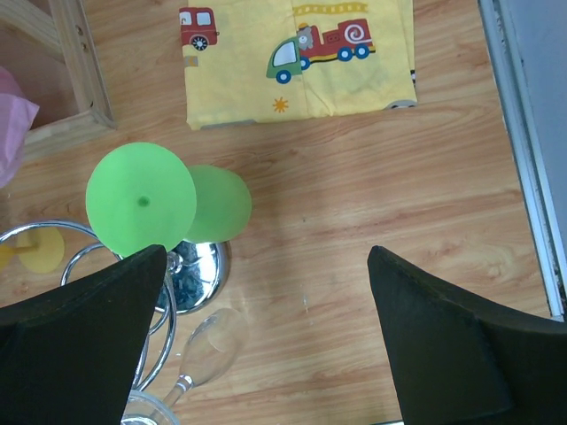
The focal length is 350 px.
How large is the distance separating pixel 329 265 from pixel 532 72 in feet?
1.131

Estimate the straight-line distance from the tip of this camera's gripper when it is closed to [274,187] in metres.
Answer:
0.310

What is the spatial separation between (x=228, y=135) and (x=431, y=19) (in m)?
0.296

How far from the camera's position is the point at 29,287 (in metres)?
0.497

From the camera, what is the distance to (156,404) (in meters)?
0.201

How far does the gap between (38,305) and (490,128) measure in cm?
48.4

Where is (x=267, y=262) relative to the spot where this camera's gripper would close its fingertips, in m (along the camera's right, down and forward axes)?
(-0.011, 0.050, 0.309)

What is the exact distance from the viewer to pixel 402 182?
43.7cm

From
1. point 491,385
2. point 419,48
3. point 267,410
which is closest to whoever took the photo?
point 491,385

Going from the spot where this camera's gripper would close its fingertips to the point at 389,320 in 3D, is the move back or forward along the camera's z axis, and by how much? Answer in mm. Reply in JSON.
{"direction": "back", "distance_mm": 25}

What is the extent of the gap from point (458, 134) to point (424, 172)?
62 millimetres

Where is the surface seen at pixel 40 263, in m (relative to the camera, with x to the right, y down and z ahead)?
(-0.347, 0.077, 0.491)

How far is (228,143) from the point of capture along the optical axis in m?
0.460

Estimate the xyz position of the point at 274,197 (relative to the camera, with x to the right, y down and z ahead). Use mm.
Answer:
(-9, -16, 456)

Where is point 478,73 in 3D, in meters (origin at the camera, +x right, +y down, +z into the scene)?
(0.246, -0.171, 0.424)

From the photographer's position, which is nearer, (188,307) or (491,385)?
(491,385)

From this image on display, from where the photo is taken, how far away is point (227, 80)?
0.442 m

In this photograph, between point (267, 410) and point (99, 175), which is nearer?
point (99, 175)

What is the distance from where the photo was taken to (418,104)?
433 mm

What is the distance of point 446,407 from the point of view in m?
0.083

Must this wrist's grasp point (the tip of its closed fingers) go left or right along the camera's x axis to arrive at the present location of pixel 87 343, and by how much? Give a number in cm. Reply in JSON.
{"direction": "left", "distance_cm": 4.5}

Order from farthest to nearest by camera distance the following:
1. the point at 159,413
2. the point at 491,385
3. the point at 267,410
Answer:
the point at 267,410
the point at 159,413
the point at 491,385

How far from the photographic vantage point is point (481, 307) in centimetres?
8.2

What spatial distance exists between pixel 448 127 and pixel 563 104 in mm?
120

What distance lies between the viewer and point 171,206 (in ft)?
0.726

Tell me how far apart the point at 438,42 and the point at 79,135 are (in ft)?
1.580

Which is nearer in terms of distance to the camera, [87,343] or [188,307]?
[87,343]
